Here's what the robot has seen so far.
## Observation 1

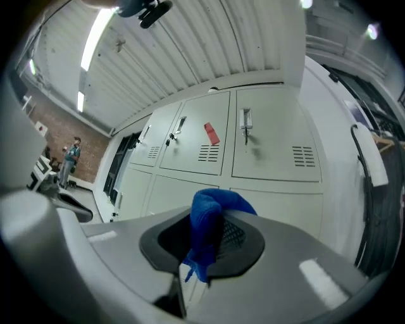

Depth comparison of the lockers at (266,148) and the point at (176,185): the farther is the point at (176,185).
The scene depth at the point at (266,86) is 333 mm.
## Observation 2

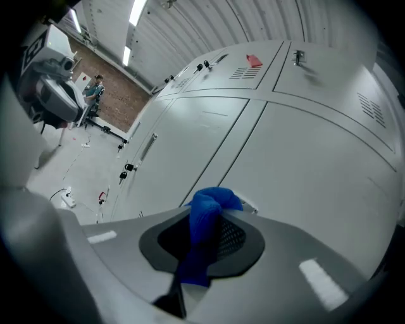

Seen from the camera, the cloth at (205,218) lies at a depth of 82 mm.
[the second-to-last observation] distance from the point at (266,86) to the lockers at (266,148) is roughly 343 mm
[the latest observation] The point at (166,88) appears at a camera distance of 403 mm.
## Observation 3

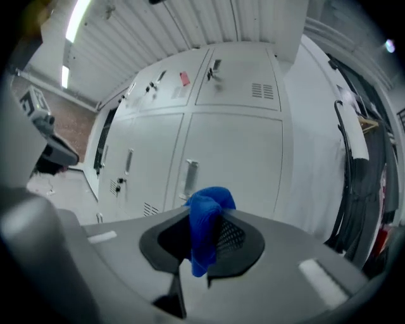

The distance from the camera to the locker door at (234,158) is 221 mm.
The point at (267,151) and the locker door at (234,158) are 81 mm apart.
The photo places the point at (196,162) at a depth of 246 mm.
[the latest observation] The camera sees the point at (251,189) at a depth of 199 mm.
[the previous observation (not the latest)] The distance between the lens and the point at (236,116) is 130 mm.
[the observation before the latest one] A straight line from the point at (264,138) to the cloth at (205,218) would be 106 mm long.
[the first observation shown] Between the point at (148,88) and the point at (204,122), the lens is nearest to the point at (204,122).
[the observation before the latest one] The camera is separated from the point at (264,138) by 99 mm.
